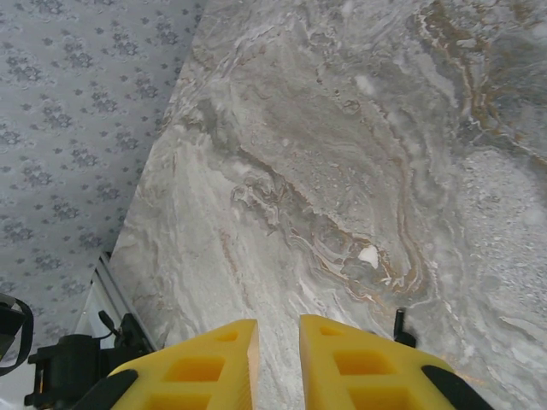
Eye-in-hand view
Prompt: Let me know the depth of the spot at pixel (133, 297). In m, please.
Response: 0.603 m

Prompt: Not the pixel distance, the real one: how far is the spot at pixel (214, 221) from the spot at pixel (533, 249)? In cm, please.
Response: 36.6 cm

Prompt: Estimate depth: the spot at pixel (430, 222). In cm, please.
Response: 27.8 cm

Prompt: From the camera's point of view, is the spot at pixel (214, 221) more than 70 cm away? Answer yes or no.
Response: No

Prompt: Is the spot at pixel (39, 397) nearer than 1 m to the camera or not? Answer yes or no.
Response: Yes

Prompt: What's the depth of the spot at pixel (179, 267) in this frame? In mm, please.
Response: 518 mm

